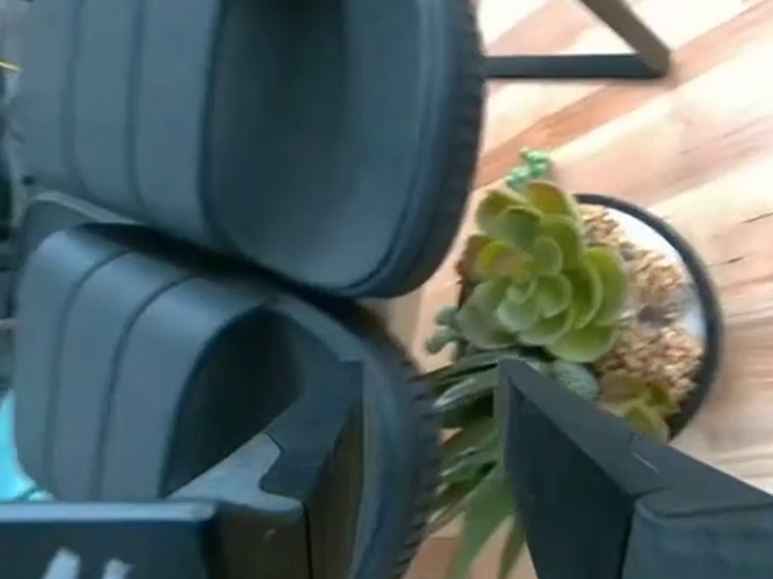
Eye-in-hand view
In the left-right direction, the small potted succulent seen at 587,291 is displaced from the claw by 5.9 centimetres right.
